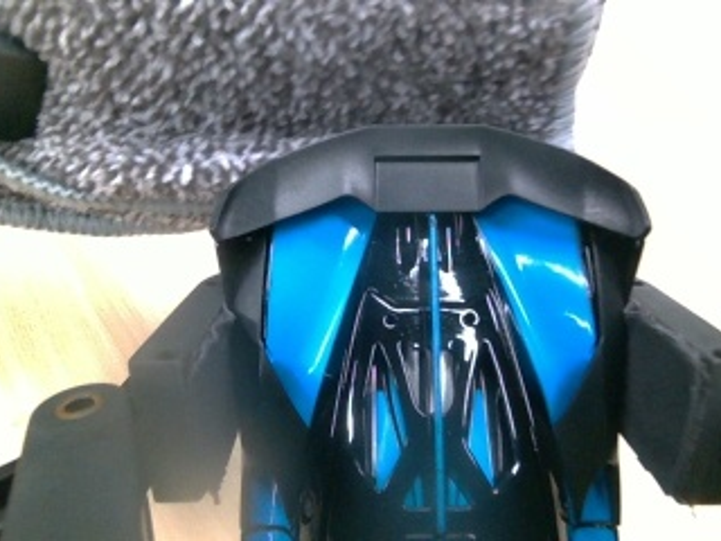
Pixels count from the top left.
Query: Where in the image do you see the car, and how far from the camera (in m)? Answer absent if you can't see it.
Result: (x=433, y=314), 0.075 m
